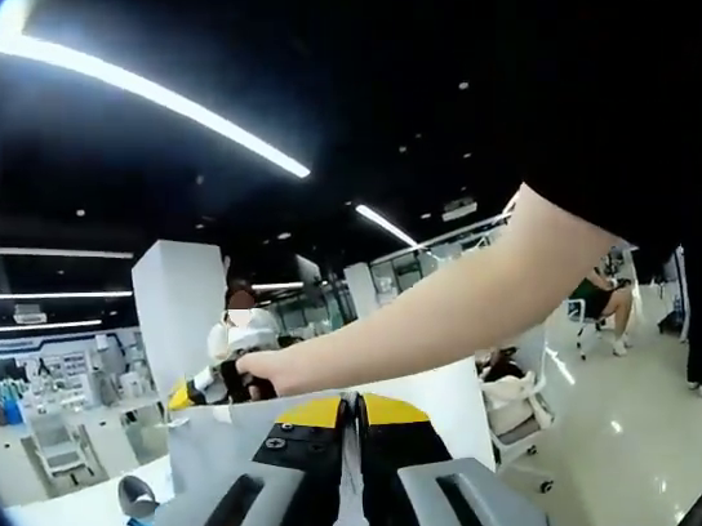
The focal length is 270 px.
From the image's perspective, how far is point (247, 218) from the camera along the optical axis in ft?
11.987

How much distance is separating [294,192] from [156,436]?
3.790 metres

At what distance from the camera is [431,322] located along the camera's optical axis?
206 millimetres

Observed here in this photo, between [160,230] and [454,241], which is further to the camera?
[454,241]

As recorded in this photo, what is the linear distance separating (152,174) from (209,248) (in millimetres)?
1646

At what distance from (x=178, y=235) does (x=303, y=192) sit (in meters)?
1.887

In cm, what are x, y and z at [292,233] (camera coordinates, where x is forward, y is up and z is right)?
(451.6, 49.0, -99.0)

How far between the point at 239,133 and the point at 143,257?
8.727ft

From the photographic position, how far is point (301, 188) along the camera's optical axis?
3.467 meters

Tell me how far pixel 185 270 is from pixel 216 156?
5.206ft

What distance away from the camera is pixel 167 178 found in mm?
2282

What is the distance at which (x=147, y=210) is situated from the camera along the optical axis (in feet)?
8.334

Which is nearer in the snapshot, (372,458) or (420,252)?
(372,458)

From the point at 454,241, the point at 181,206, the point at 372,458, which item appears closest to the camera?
the point at 372,458

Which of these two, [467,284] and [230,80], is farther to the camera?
[230,80]

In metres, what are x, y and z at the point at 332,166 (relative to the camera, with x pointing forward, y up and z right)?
(3.237, 1.189, -0.238)

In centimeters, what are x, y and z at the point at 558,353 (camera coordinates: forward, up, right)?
(220.6, -97.3, 223.8)

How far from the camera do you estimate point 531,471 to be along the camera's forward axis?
3.000ft

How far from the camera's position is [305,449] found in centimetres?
6.8

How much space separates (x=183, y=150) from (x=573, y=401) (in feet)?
12.884

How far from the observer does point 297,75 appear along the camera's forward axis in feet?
5.953

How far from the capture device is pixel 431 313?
207mm

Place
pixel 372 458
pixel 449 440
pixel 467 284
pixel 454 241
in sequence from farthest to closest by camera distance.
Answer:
pixel 454 241, pixel 449 440, pixel 467 284, pixel 372 458
